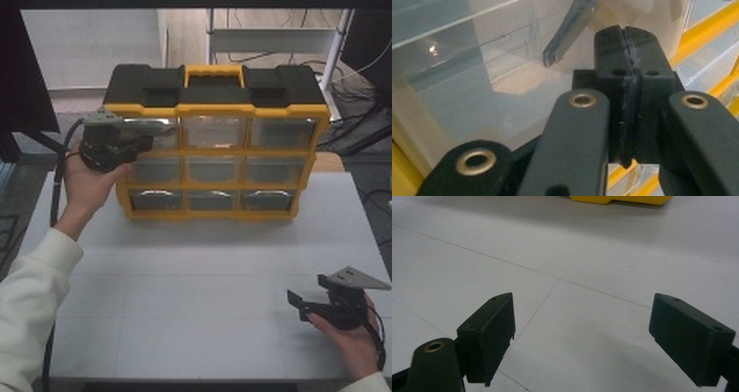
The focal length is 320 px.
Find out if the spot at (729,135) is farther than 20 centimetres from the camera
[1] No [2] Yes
1
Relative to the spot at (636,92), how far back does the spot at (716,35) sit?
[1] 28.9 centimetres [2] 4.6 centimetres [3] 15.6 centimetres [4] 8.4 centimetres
4
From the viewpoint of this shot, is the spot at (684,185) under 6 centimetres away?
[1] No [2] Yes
1
